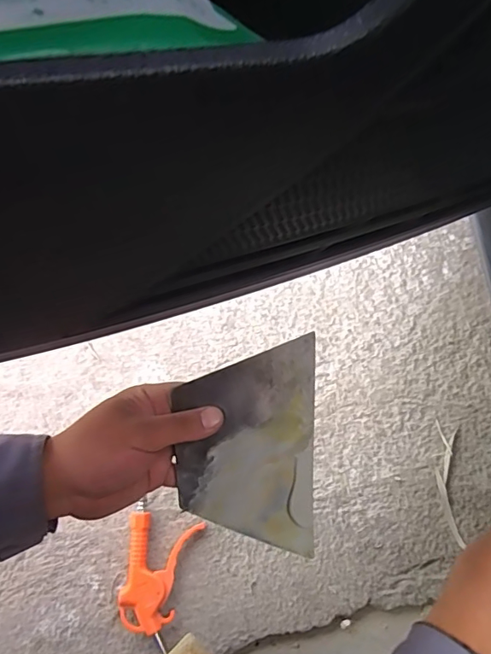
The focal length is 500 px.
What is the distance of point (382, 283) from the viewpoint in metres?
0.74

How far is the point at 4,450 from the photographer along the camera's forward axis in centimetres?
33.4

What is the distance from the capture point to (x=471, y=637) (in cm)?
26.1

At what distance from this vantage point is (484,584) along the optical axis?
0.27 m

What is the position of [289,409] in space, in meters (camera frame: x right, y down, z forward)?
(0.033, 0.063, 0.364)

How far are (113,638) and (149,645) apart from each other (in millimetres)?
44

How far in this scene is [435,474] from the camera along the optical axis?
62.3 cm

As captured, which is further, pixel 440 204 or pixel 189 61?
pixel 440 204

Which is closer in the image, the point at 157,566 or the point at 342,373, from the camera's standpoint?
the point at 157,566

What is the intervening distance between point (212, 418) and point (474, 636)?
0.22 metres

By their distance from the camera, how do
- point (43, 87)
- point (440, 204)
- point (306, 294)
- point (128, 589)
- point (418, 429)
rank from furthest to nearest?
1. point (306, 294)
2. point (418, 429)
3. point (128, 589)
4. point (440, 204)
5. point (43, 87)

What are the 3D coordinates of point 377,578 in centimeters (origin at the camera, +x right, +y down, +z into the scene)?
(16.5, 31.4, 57.8)

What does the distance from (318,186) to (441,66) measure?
1.85 inches

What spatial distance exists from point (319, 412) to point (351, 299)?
0.585ft

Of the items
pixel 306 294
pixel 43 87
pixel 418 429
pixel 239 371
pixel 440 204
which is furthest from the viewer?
pixel 306 294

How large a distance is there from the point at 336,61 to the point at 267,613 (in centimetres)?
60.4

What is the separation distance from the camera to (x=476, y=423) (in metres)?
0.65

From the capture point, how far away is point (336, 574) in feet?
1.91

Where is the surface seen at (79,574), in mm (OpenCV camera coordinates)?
(-201, 302, 584)

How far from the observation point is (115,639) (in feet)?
1.83

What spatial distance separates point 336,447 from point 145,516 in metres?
0.26

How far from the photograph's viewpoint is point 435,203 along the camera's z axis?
0.23 meters

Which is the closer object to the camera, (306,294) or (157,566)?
(157,566)
